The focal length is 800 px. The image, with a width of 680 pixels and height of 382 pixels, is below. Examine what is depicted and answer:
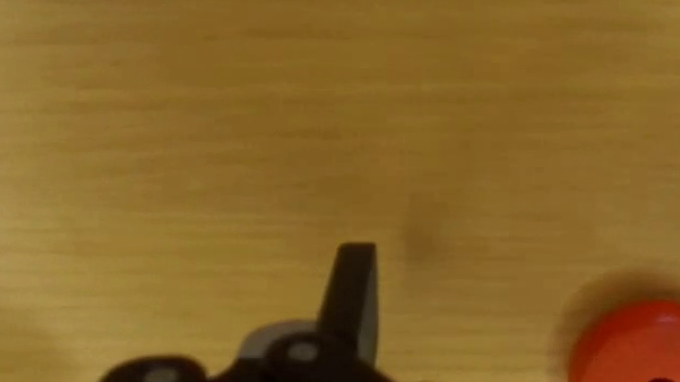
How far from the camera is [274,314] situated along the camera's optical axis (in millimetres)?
183

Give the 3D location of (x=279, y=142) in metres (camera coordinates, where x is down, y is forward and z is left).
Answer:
(-0.010, 0.165, 0.012)

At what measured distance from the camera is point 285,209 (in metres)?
0.171

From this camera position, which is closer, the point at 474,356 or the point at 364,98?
the point at 364,98

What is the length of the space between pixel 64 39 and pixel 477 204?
8.8 cm

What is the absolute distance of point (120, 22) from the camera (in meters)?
0.159

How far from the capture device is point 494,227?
167mm

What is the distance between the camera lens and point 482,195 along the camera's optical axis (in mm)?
165

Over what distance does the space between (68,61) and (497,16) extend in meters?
0.084

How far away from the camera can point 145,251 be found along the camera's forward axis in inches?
7.06

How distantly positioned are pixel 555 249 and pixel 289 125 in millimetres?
62

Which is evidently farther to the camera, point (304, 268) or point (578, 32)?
point (304, 268)

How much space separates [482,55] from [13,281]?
0.374 ft

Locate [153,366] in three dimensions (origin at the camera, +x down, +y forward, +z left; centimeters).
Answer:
(2.3, 11.2, 2.5)

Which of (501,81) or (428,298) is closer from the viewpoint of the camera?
(501,81)

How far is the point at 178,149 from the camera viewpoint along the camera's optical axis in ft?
0.553

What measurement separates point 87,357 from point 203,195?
0.051 meters

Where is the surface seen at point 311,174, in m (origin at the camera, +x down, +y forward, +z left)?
(-0.004, 0.167, 0.006)

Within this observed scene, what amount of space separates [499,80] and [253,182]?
2.18 inches

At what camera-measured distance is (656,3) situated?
0.144 meters

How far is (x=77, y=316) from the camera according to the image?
18.8 centimetres
